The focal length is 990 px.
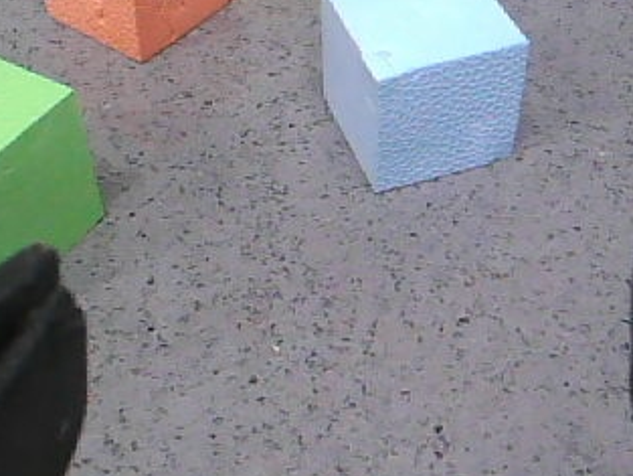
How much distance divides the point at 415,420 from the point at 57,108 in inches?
5.97

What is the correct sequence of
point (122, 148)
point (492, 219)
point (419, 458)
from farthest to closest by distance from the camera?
point (122, 148), point (492, 219), point (419, 458)

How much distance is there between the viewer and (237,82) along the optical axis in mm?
425

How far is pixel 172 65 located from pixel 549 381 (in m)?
0.212

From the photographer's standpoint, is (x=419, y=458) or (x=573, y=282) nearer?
(x=419, y=458)

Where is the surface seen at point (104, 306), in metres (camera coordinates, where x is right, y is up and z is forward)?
(-0.072, -0.023, 0.349)

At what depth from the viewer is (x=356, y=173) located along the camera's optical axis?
389mm

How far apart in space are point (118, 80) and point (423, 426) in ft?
0.668

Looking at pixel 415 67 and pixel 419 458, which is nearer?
pixel 419 458

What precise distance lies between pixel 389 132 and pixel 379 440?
0.354 feet

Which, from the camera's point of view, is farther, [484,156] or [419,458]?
[484,156]

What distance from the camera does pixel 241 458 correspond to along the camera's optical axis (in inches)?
12.28

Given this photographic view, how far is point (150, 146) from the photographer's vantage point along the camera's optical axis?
399mm

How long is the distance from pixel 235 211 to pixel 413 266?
0.071m

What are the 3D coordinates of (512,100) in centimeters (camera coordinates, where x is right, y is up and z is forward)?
(7.4, 5.1, 36.6)

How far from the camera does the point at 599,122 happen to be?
0.404m

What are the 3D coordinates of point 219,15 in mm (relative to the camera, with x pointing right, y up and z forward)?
(-46, 103, 456)

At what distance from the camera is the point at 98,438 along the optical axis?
0.317 metres

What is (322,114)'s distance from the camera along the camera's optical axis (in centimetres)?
41.0

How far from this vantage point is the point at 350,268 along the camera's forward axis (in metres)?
0.357

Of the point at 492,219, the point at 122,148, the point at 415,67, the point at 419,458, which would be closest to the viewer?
the point at 419,458

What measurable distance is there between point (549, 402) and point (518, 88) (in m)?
0.115

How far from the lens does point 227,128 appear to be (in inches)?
15.96
